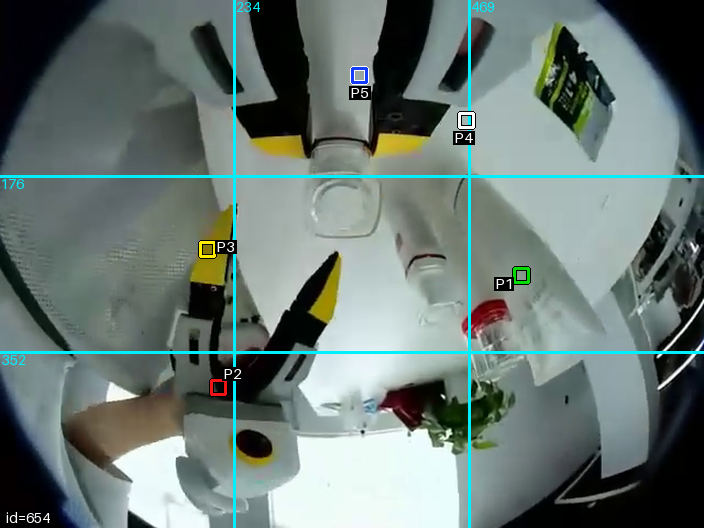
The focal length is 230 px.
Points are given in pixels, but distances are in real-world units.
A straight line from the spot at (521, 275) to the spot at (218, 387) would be 20.8 cm long.
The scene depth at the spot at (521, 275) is 10.9 cm.
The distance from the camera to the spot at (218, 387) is 12.7 cm.
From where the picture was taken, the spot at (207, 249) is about 11.6 cm away.
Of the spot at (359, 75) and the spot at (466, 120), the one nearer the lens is the spot at (359, 75).
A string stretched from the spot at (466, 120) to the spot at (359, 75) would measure 9.9 cm.
